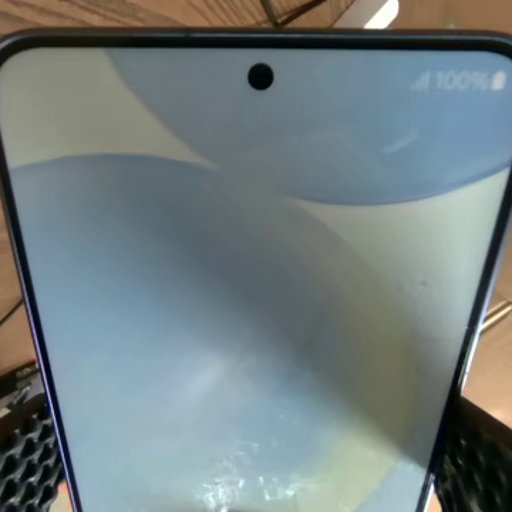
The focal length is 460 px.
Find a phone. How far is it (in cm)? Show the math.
Pixel: (259, 178)
Endpoints: (19, 270), (494, 270)
Size in the image = 494 - 19 = 475 px
Physical size: about 7.6 cm
Depth = focal length * physical size / size in the image = 460 * 7.6 / 475 = 7.4 cm
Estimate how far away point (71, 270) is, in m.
0.07
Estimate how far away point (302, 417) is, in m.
0.09
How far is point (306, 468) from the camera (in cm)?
9.4
